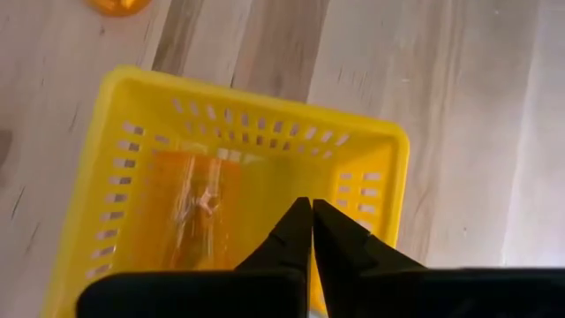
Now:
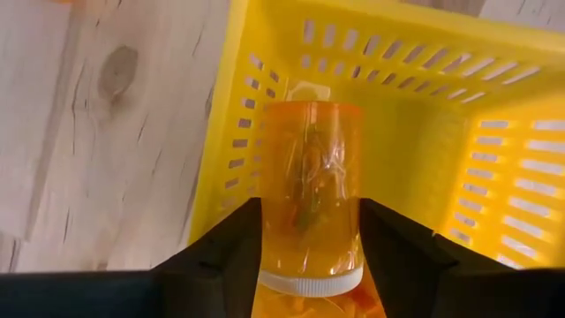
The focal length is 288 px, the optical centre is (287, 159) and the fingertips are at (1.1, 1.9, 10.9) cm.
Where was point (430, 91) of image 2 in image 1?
[294, 149]
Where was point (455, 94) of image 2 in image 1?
[315, 152]
